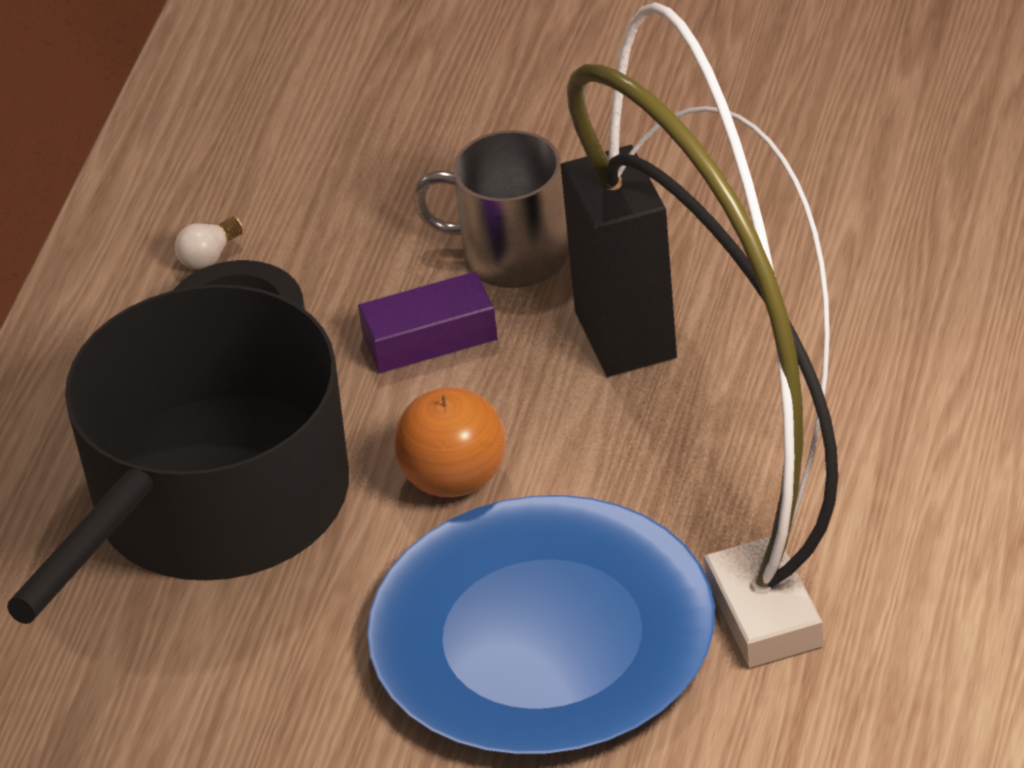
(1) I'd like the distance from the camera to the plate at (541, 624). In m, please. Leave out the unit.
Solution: 2.73
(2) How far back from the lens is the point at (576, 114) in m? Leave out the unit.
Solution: 2.75
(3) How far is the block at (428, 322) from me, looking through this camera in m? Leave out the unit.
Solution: 2.92
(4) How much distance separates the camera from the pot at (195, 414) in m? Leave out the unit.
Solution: 2.92
